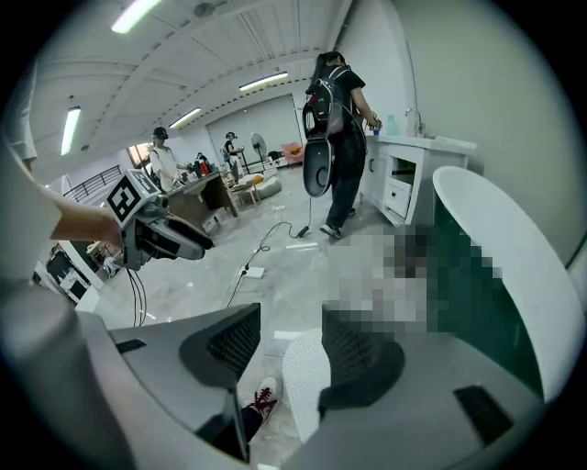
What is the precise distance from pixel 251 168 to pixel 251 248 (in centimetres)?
471.3

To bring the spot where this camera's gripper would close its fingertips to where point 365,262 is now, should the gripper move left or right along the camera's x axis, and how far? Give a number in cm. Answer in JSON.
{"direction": "right", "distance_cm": 54.2}

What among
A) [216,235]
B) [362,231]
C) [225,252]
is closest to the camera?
[362,231]

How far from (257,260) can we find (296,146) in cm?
477.5

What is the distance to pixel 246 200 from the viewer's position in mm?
2539

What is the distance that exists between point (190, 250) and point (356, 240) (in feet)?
3.874

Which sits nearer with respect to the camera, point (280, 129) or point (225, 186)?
point (225, 186)

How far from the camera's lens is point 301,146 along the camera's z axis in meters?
4.520

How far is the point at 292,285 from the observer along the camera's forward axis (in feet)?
3.014

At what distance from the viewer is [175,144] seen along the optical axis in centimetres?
412.4

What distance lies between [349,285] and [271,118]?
5.669m

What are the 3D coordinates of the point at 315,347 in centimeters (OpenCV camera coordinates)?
(12.1, 55.5, 57.7)

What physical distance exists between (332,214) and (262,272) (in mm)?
730

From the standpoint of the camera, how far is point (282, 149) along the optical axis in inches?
181.08

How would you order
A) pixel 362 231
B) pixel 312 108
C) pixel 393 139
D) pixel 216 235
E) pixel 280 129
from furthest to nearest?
pixel 280 129 > pixel 216 235 > pixel 362 231 > pixel 312 108 > pixel 393 139

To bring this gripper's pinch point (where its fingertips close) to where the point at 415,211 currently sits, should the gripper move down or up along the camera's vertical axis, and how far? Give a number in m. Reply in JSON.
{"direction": "up", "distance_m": 0.207}

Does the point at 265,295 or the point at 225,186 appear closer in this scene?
the point at 265,295

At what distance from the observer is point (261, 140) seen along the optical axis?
4.192m

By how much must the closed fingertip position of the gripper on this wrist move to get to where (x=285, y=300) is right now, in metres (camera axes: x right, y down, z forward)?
(-0.032, 0.359, 0.732)

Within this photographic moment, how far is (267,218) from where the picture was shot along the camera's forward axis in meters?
1.806

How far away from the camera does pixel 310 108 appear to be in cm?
83.7

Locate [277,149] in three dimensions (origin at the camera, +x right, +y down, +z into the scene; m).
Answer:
(-0.544, -3.310, 4.746)

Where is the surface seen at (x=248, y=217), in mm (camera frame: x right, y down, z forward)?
(-651, -285, 2001)

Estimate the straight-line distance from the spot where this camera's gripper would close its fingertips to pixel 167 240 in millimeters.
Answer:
204

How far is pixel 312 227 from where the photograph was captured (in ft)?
4.706

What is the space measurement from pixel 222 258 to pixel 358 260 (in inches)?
49.71
